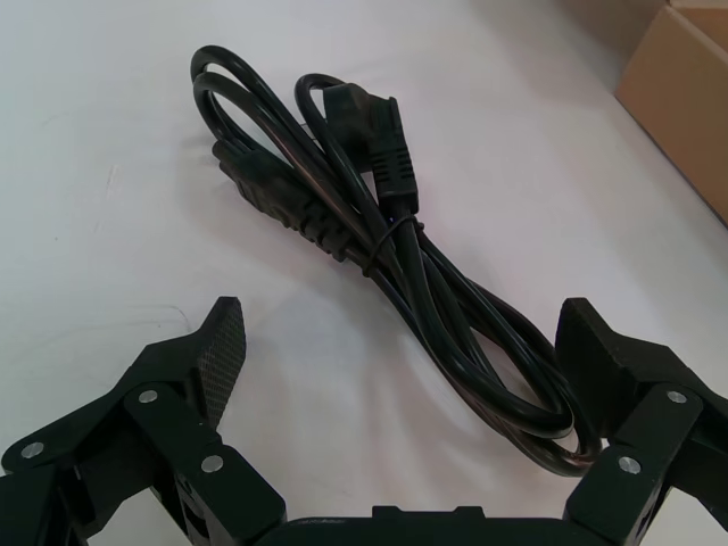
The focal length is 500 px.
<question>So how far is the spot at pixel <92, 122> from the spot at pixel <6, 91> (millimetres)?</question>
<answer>41 mm</answer>
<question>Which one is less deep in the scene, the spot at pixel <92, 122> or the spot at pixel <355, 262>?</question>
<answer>The spot at pixel <355, 262></answer>
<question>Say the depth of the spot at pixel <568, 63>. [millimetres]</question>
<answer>307 mm</answer>
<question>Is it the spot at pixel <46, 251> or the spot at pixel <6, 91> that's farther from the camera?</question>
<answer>The spot at pixel <6, 91></answer>
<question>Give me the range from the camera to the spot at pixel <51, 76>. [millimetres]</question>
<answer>224 mm</answer>
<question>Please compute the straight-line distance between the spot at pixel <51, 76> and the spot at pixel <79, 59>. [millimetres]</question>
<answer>16 mm</answer>
